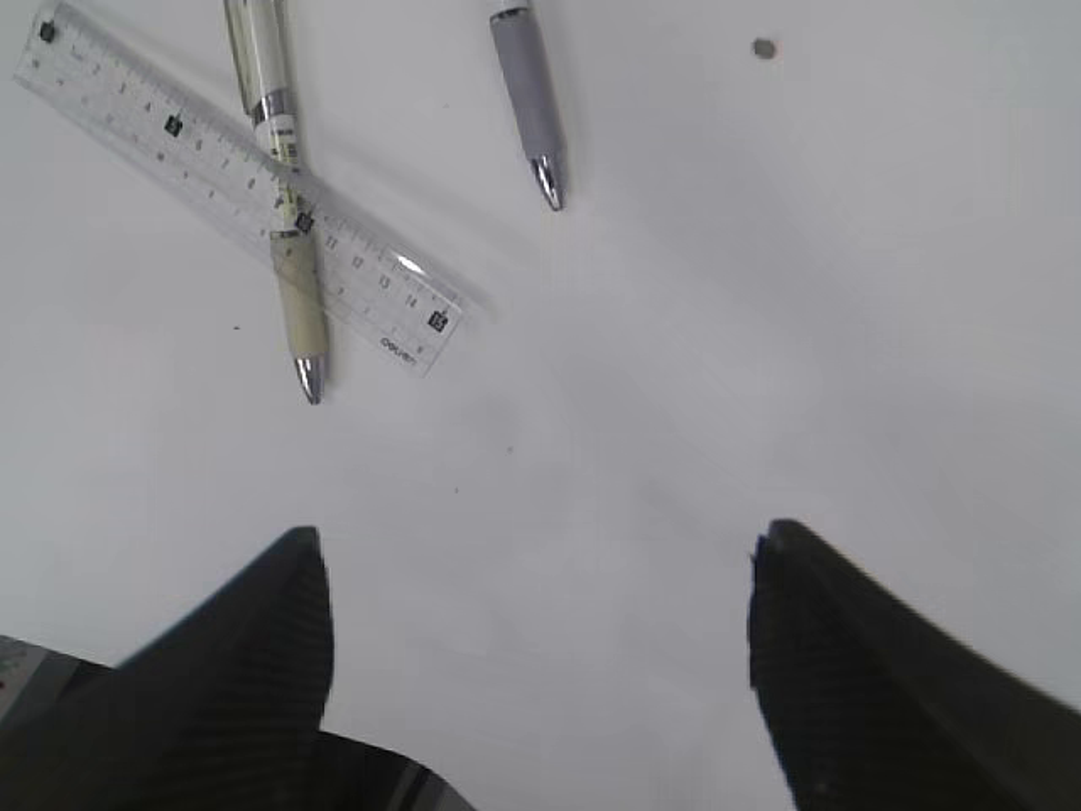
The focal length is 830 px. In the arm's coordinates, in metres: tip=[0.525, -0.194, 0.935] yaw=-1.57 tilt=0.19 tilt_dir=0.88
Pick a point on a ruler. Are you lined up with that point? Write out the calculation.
Ruler: at (384, 288)
Where the gripper would land: (593, 316)
Gap right in the image ≈ -0.062 m
Gap up in the image ≈ 0.010 m
Image right, in the arm's axes = (cos(yaw), sin(yaw)) = (cos(-1.57), sin(-1.57)) = (0.001, -1.000)
Image up, in the arm's axes = (-sin(yaw), cos(yaw)) = (1.000, 0.001)
Move = gap right × image right + gap up × image up = -0.062 × (0.001, -1.000) + 0.010 × (1.000, 0.001) = (0.010, 0.062) m
New position = tip + move = (0.525, -0.194) + (0.010, 0.062) = (0.535, -0.132) m
Length of the move = √(0.010² + 0.062²) = 0.063 m
Lined up (within 0.02 m)? 0.063 ≥ 0.02, so no
